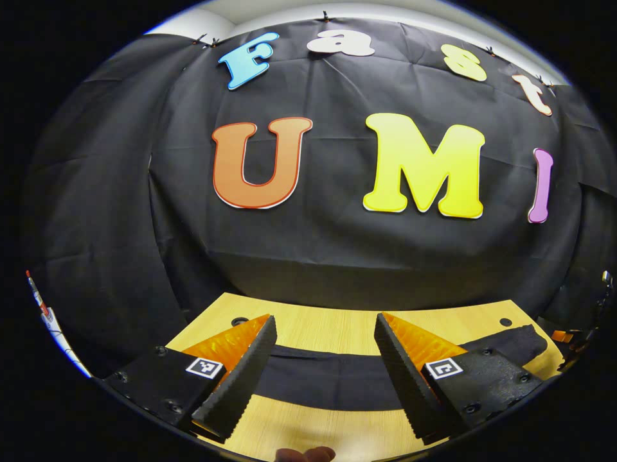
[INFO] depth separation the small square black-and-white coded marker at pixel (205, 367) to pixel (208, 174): 487mm
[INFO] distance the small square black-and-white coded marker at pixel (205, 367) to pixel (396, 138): 514mm
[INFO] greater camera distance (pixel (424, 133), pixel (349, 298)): Pixel (349, 298)
